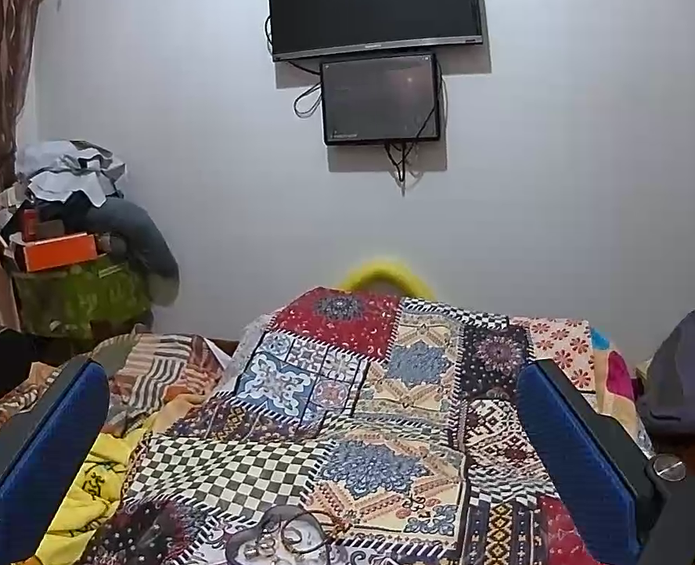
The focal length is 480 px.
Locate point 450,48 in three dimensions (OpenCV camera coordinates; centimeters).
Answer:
(35.9, -77.2, 145.7)

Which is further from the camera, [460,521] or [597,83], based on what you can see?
[597,83]

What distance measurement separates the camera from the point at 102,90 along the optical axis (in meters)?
1.828

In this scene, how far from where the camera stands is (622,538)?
0.235ft

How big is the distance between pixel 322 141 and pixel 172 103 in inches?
26.03

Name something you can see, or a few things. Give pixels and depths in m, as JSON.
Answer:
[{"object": "dark bag", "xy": [688, 374], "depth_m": 1.303}]

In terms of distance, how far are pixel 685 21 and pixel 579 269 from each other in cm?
98.6

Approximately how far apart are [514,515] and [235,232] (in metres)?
1.601

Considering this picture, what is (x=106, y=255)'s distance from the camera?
1720mm

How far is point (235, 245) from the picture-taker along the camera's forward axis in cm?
187.0

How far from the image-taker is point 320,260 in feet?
5.910

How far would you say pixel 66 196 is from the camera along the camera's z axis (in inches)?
61.96

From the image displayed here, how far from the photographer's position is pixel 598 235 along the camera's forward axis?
4.961 feet

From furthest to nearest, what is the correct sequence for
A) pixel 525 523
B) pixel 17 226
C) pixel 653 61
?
pixel 17 226
pixel 653 61
pixel 525 523

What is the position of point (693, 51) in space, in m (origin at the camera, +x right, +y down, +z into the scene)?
(1.239, -0.749, 1.219)

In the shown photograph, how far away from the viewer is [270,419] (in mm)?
782

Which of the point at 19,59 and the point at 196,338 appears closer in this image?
the point at 196,338

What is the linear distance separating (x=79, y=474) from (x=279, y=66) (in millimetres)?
1493
